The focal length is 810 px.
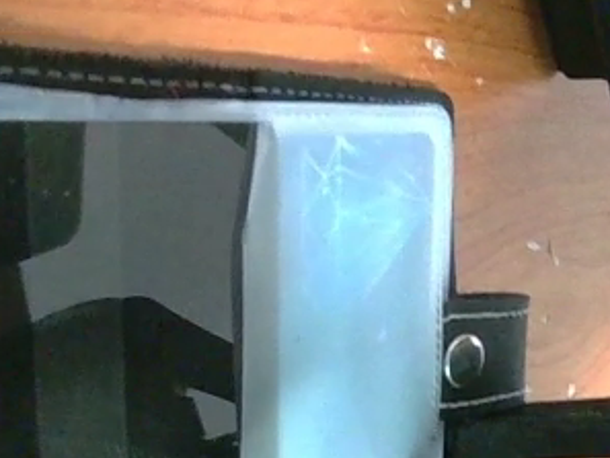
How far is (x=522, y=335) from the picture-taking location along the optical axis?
159mm

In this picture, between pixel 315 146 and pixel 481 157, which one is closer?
pixel 315 146

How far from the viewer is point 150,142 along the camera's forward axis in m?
0.09

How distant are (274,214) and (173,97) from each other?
0.071 ft

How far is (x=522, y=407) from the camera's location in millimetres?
163

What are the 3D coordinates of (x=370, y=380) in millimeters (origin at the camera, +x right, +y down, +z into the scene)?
(10, 24, 128)

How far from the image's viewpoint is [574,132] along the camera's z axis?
0.705ft

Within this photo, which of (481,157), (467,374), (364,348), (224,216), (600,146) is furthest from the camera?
(600,146)

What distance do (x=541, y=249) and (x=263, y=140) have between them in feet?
0.39

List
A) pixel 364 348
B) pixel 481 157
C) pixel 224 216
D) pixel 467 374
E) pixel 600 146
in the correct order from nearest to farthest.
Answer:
1. pixel 224 216
2. pixel 364 348
3. pixel 467 374
4. pixel 481 157
5. pixel 600 146

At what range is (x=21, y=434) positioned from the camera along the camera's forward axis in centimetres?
8.2

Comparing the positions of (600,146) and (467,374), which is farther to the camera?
(600,146)

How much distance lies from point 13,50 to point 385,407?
7.9 cm

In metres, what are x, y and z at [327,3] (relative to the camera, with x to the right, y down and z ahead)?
(0.004, -0.038, 0.135)

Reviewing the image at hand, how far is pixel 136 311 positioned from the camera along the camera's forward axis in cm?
9.2

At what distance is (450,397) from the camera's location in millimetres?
145

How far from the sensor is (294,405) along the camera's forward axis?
11.4 centimetres

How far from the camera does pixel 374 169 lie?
12.4 cm

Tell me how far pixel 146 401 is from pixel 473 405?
0.253 feet

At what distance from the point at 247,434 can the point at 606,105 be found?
16.8cm

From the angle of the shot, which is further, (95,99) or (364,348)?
(364,348)

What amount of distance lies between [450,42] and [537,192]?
0.174ft

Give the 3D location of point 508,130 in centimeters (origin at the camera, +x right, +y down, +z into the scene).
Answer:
(4.7, -2.3, 18.6)
